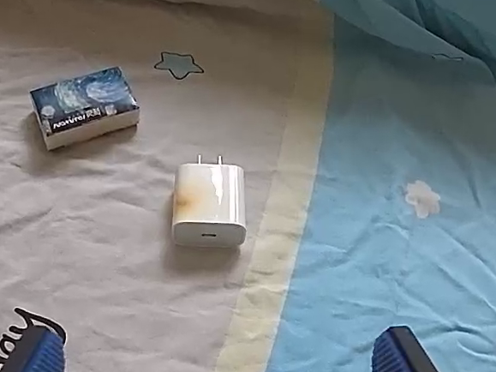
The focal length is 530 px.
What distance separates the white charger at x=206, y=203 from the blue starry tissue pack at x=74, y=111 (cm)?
The distance is about 10.7 centimeters.

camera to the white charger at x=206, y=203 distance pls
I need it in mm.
That's 298 millimeters.

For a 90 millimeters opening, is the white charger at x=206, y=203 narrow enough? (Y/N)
Y

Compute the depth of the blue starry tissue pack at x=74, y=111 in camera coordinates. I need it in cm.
Close to 32.4 centimeters.

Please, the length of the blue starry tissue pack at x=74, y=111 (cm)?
It's about 6.4 centimeters long.

